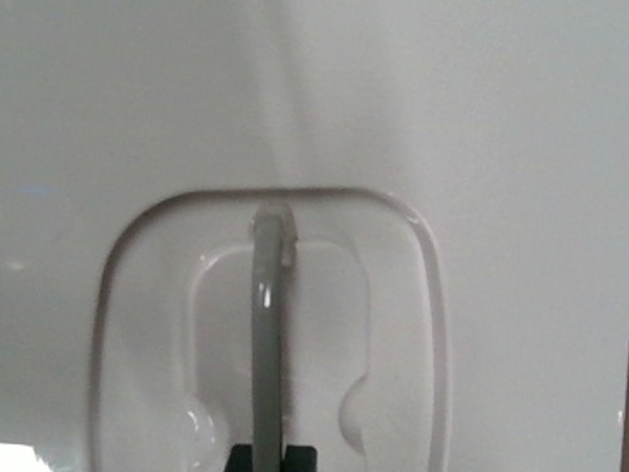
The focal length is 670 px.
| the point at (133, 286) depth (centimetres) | 15.1 |
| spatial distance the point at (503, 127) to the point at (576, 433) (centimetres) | 8.7 |
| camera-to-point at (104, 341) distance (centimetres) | 15.0 |
